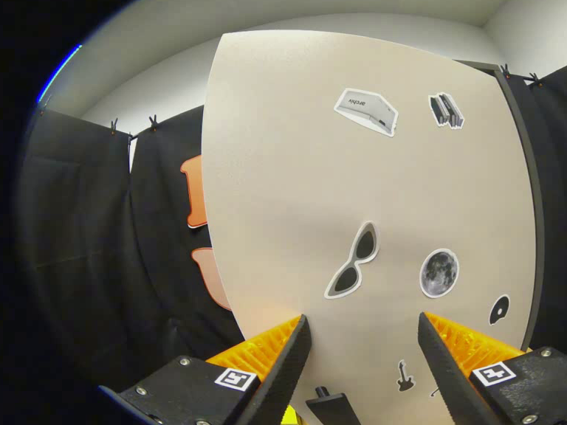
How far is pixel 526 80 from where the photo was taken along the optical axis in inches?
21.81

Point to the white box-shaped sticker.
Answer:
(366,112)

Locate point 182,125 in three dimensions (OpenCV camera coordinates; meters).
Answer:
(-0.512, -0.454, 1.016)

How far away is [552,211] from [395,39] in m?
1.760

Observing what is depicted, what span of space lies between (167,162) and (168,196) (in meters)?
0.181

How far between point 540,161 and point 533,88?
521mm

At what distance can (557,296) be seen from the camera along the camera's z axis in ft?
1.471

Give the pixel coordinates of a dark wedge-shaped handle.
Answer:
(337, 417)

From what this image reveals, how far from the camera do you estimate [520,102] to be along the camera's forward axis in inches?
22.41

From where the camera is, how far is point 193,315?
922 millimetres

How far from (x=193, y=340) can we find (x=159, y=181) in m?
0.817

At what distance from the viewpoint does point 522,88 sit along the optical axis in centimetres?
56.1

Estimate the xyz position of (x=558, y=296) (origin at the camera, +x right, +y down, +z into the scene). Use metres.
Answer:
(1.100, 0.430, 0.444)

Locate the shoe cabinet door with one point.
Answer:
[298,187]

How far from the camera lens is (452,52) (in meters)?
1.122

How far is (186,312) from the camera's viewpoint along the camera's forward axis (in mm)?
937

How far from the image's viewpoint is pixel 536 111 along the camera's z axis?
0.535m
